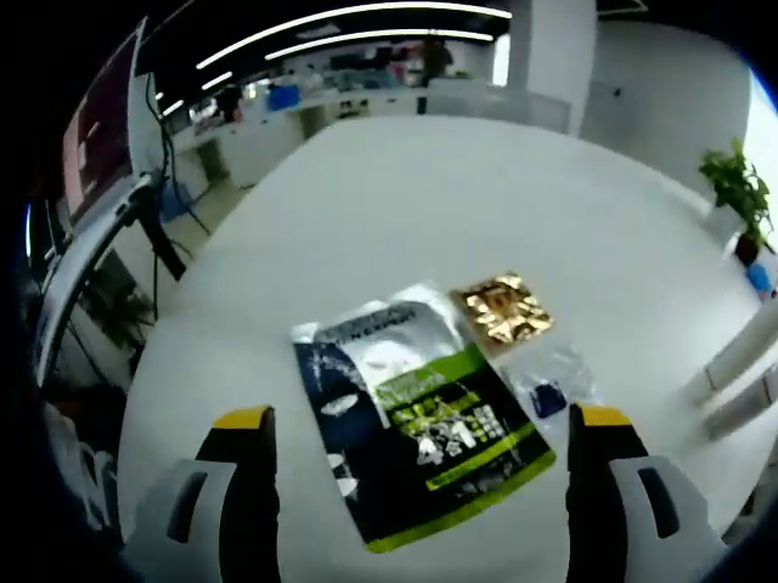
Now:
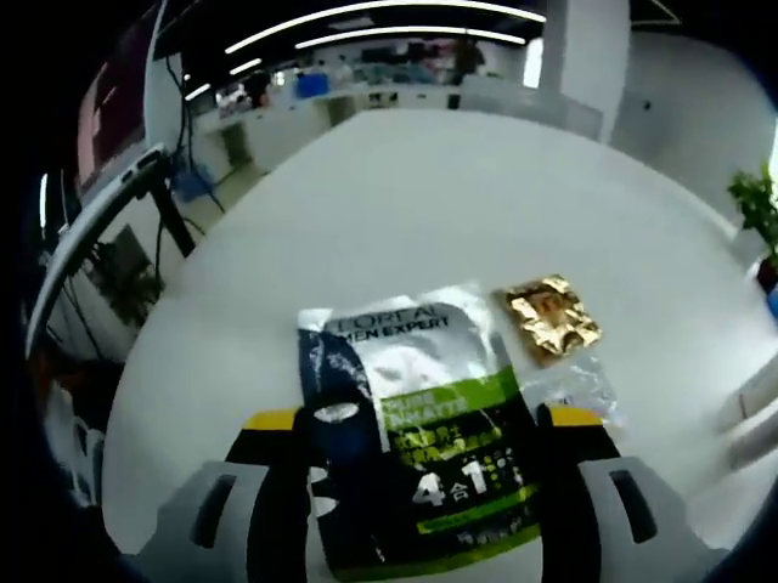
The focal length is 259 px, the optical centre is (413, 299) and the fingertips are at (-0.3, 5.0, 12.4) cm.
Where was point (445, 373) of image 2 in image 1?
[420, 356]
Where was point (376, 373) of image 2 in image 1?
[366, 367]
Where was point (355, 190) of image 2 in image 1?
[328, 205]
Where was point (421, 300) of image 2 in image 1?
[391, 301]
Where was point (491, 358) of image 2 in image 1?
[458, 339]
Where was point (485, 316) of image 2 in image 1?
[447, 308]
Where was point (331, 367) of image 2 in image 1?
[327, 369]
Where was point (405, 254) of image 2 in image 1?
[377, 261]
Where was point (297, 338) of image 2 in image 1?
[293, 350]
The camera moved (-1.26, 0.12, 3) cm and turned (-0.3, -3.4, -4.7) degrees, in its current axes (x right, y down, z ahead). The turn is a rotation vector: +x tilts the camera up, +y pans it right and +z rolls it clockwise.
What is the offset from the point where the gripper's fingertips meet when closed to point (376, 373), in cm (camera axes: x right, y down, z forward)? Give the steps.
Same point in image 1: (366, 367)
Lens distortion: too large to triangulate
Estimated depth: about 13.0 cm
Right of the camera: about -1.9 cm
Down from the camera: about 3.9 cm
From the fingertips = (right, down, depth) - fingertips = (-1.9, 3.9, 13.0) - (-0.3, 5.0, 12.4) = (-1.6, -1.1, 0.6) cm
Between the fingers? maybe
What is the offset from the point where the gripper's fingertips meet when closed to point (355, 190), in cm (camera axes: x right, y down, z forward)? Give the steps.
Same point in image 1: (328, 205)
Lens distortion: small
Corrected for the turn = (328, 205) rotated by (0.3, 3.4, 4.7) degrees = (352, 199)
Parallax in y = 199 - 190 = 9 px, too small to triangulate
Estimated depth: about 27.5 cm
Right of the camera: about -6.7 cm
Down from the camera: about -12.7 cm
From the fingertips = (right, down, depth) - fingertips = (-6.7, -12.7, 27.5) - (-0.3, 5.0, 12.4) = (-6.4, -17.7, 15.1) cm
Between the fingers? no
